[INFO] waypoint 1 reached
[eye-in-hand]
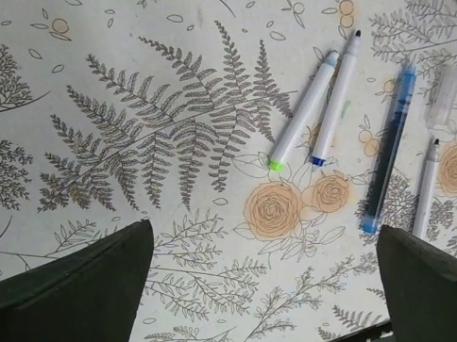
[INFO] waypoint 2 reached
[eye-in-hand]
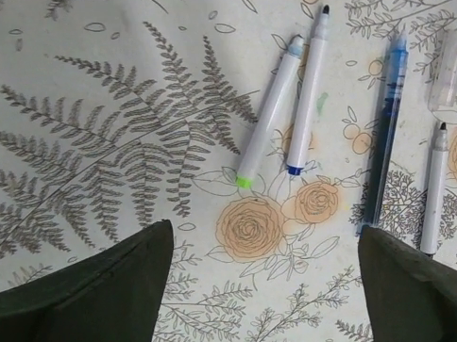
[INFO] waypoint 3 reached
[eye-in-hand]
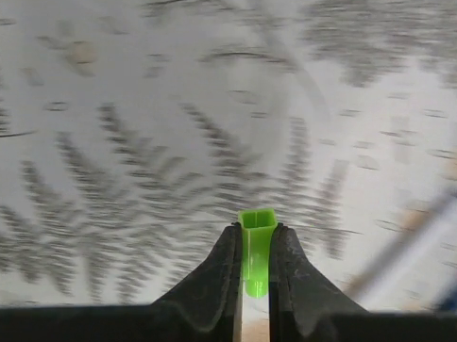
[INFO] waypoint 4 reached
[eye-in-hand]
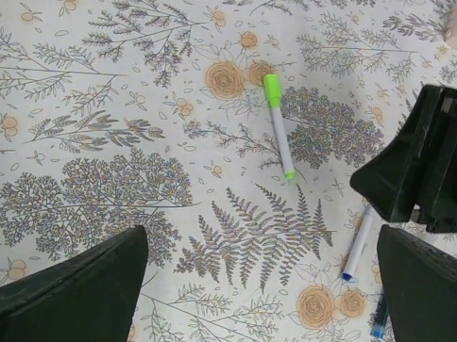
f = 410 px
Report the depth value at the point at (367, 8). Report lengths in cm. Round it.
about 49cm
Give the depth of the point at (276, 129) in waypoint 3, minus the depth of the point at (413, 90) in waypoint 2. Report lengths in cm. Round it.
-6cm
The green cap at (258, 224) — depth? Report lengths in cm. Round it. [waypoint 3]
about 14cm
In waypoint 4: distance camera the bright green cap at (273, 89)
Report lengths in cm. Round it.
about 41cm
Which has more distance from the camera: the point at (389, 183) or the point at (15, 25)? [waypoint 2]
the point at (389, 183)
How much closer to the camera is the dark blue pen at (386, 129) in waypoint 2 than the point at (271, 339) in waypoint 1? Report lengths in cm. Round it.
7cm
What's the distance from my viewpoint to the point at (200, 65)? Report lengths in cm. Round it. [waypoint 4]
about 41cm
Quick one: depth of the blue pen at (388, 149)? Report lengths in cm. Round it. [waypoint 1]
about 27cm
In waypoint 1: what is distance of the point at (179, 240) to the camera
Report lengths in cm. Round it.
about 26cm
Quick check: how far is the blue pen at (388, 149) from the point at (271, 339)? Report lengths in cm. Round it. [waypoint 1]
about 16cm
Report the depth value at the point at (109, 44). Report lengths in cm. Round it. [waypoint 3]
about 15cm
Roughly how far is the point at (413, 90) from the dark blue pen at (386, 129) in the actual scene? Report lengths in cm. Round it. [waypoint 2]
about 3cm
